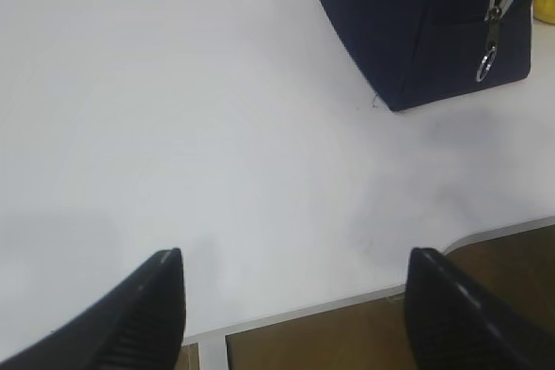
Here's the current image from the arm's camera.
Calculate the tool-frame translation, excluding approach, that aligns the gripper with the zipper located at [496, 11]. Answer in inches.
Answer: 5.9in to the right, 2.0in up.
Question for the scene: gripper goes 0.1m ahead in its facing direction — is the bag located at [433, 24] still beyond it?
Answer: Yes.
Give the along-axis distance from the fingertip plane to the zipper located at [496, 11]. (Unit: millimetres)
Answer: 261mm.
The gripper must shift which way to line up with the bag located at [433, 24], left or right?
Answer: Right.
